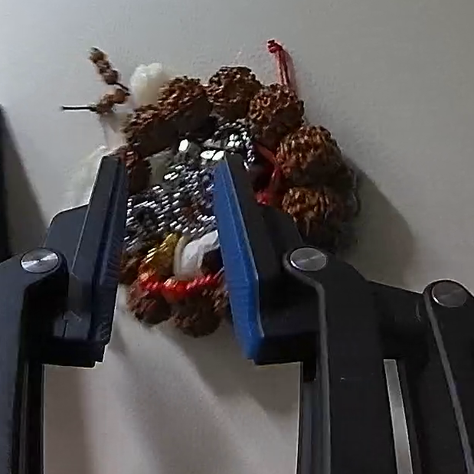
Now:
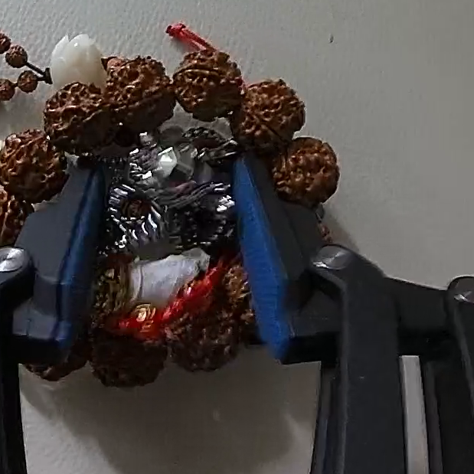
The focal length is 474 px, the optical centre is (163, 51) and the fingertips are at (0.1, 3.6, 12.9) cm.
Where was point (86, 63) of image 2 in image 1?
[152, 85]
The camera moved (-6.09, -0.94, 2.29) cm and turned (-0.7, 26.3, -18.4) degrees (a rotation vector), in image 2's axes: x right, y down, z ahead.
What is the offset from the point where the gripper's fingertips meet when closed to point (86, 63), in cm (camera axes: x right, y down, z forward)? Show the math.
Same point in image 1: (152, 85)
Lens distortion: small
Without the rotation = (152, 85) rotated by (0.7, -26.3, 18.4) degrees = (-92, 39)
Parallax in x = -92 - 86 = -178 px
Pixels from centre = -92 - 163 = -255 px
Depth = (focal length · move right - pixels from centre · move ahead) / parallax = (474 · (-6.09) - (-255) · 2.29) / (-178) = (-2886.66 - (-583.95)) / (-178) = -2302.71 / (-178) = 12.9 cm
Right of the camera = (x - centre x) · depth / focal length = (86 - 163) · 12.9 / 474 = -2.1 cm
Down from the camera = (y - centre y) · depth / focal length = (63 - 51) · 12.9 / 474 = 0.3 cm
Offset = (right, down, depth) - fingertips = (-2.1, 0.3, 12.9) - (0.1, 3.6, 12.9) = (-2.2, -3.3, 0.0) cm
Would closing now pinch that exact spot? no
